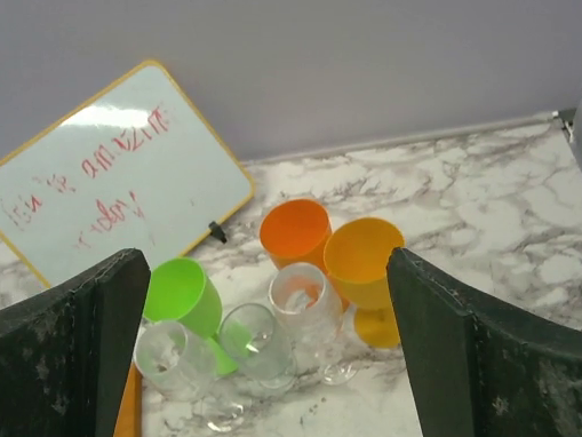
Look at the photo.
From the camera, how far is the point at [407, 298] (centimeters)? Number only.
13

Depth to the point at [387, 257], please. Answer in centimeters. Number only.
50

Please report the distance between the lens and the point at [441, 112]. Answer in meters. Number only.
0.76

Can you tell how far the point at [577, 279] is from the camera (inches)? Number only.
22

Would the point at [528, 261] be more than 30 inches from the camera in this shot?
no

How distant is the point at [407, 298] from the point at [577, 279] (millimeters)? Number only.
539

